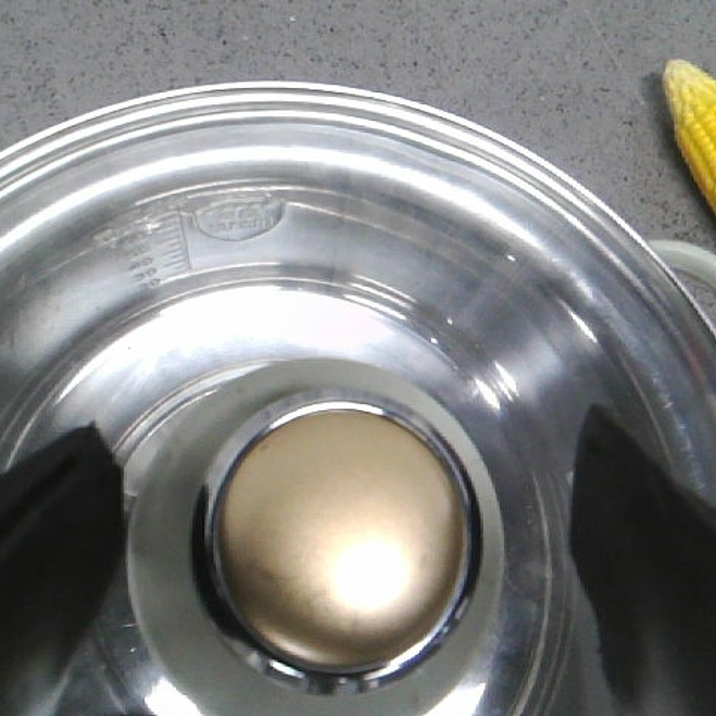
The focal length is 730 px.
object width the round gold knob located at [345, 525]: 0.038 meters
range to the round gold knob located at [345, 525]: 0.111 meters
